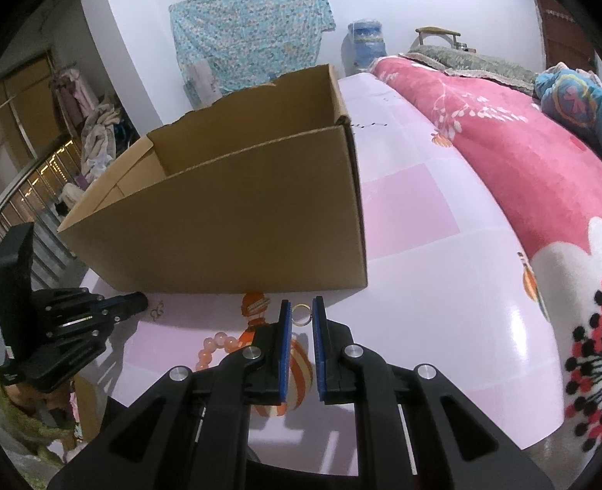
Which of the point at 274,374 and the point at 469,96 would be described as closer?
the point at 274,374

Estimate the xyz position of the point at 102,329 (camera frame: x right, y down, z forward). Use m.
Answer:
(-0.165, 0.070, 0.137)

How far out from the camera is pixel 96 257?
16.9 cm

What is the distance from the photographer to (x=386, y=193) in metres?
0.206

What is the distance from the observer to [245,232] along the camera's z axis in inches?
4.82

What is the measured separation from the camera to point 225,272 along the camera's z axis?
159 mm

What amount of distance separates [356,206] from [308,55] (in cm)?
204.6

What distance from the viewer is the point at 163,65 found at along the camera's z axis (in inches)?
50.26

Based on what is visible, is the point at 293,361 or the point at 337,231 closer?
the point at 337,231

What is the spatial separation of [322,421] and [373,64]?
0.892 meters

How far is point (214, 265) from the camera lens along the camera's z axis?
15.2 centimetres

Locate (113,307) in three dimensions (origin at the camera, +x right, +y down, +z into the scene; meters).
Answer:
(-0.168, 0.055, 0.160)

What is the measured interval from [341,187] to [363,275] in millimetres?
71

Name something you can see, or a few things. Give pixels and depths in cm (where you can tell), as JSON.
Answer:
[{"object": "table", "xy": [437, 264], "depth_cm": 14.3}, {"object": "pink floral blanket", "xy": [515, 136]}, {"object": "small gold ring", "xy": [301, 314]}]

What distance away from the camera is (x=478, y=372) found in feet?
0.291

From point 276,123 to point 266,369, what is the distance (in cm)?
29.0

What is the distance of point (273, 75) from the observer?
1624mm

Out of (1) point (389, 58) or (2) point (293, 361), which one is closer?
(2) point (293, 361)
